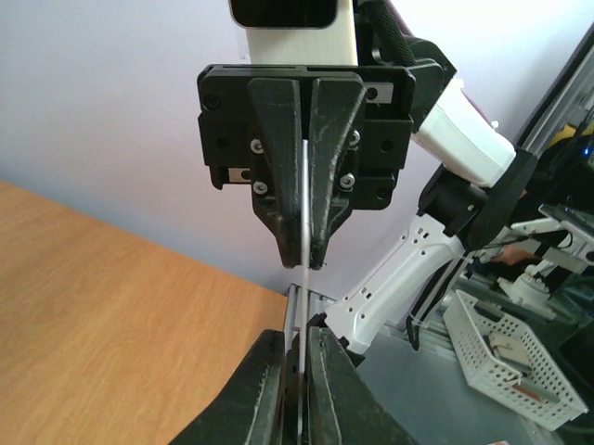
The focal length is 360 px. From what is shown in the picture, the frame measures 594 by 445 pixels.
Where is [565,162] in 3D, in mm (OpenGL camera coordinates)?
(405, 85, -536)

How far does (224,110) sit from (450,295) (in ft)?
3.178

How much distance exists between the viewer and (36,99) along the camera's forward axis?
0.698 metres

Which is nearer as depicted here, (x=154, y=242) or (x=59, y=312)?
(x=59, y=312)

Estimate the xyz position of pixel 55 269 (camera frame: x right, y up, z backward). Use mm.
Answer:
(-384, -80, -579)

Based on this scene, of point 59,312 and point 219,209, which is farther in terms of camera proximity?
point 219,209

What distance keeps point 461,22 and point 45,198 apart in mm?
844

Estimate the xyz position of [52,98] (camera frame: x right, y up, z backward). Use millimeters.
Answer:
(-467, 234, -696)

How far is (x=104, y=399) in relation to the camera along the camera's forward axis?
432 mm

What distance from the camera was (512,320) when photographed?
94.9cm

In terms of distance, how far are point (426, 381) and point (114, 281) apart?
0.603 metres

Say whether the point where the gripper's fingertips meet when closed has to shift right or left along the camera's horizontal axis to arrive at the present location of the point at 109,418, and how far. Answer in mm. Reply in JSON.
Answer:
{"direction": "left", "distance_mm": 214}

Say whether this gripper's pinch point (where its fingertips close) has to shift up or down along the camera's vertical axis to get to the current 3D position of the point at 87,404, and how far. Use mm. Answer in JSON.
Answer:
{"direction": "down", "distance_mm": 181}

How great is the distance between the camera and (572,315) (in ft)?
5.778

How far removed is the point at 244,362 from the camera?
7.3 cm

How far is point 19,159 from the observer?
0.744 meters

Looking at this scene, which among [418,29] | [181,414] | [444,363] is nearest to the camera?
[181,414]

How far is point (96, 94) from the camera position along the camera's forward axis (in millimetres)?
687

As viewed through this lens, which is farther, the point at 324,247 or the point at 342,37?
the point at 342,37

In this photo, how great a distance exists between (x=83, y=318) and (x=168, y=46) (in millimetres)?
478

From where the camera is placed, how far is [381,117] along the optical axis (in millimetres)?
174

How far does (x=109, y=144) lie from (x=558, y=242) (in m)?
0.904

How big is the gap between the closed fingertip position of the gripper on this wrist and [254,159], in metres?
0.095

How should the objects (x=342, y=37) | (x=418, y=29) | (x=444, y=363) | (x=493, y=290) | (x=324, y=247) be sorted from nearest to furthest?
(x=324, y=247)
(x=342, y=37)
(x=418, y=29)
(x=444, y=363)
(x=493, y=290)

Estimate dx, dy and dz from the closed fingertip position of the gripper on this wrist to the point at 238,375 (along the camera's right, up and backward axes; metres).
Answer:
(-0.011, 0.004, 0.027)

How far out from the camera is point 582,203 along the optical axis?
0.594 meters

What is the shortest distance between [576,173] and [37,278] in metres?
0.846
